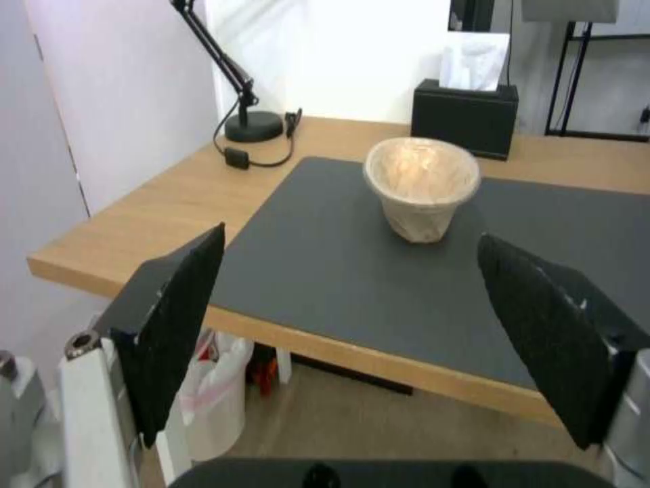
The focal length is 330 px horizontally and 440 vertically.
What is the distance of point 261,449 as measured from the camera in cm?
108.5

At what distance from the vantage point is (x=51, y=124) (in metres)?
0.824

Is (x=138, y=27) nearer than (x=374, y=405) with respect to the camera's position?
Yes

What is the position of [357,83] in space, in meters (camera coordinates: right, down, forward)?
(0.091, -0.332, 0.887)

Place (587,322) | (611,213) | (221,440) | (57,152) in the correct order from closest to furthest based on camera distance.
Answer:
(587,322) → (611,213) → (57,152) → (221,440)

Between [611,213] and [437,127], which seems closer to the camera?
[611,213]

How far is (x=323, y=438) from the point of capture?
1.100 m

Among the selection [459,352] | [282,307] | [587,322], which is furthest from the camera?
[282,307]

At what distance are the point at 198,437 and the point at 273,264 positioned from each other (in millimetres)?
771

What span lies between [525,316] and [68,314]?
3.643ft

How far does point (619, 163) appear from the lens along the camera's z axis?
651 mm

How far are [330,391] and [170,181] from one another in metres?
0.850

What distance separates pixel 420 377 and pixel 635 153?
724mm

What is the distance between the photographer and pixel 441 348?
32.1 centimetres

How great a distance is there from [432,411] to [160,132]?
114.7 cm

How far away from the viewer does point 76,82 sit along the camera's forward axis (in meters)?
0.833

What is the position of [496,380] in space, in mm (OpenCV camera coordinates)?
(156, 91, 296)

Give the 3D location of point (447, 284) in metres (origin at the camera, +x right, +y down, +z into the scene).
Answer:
(0.145, 0.033, 0.385)

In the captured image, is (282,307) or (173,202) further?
(173,202)

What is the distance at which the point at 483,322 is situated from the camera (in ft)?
1.118

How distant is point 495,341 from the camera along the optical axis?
1.054ft

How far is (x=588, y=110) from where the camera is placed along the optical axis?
240.8cm

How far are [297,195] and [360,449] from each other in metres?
0.779
